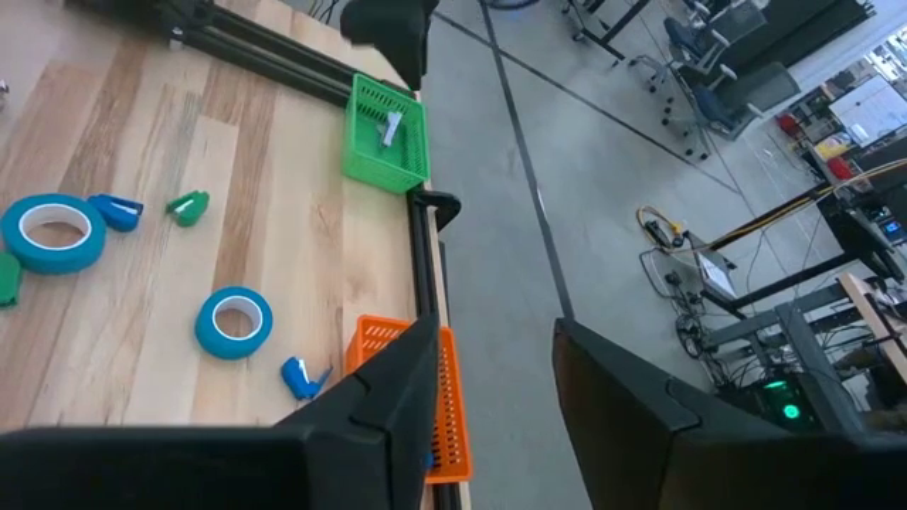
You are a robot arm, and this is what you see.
Operator question: is the orange bin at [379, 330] to the gripper's left in this view?
yes
Say whether the arm needs to shift left or right to align with the blue tape roll at [51, 207].
Left, I think.
From this vantage point, how far off is the orange bin, in mm?
Maybe 469 millimeters.
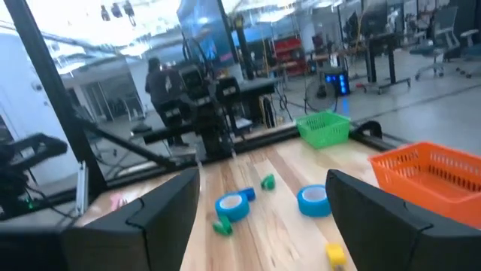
Operator question: is the blue tape roll at [314, 207] to the gripper's left in this view?
no
From this vantage point, how far off is the blue tape roll at [314, 207], in mm?
Maybe 388 millimeters.
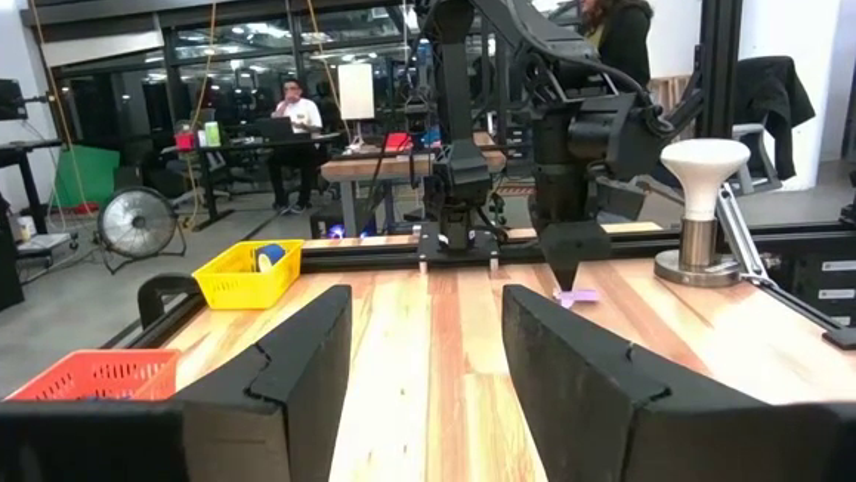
Operator question: is the orange bin at [132, 376] to the gripper's left in this view?
yes
From this vantage point, how far off is the orange bin at [132, 376], in mm?
Maybe 437 millimeters.
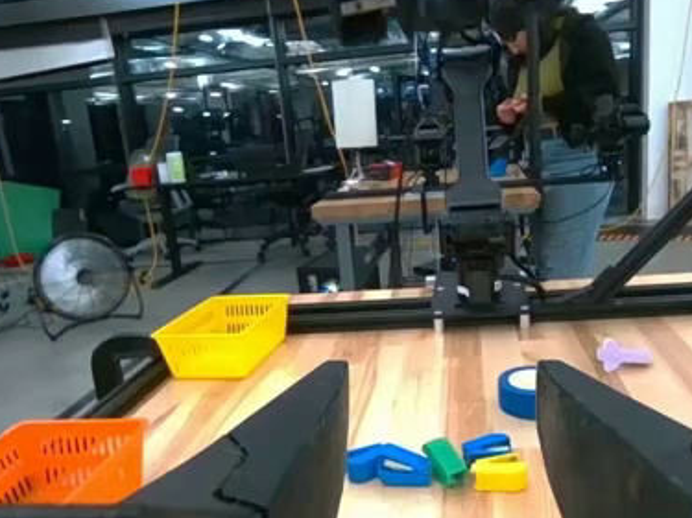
Operator question: is the blue tape roll at [517, 397] to the gripper's left in this view?
no
From this vantage point, how far off is the blue tape roll at [517, 397], in mm?
Maybe 527 millimeters.
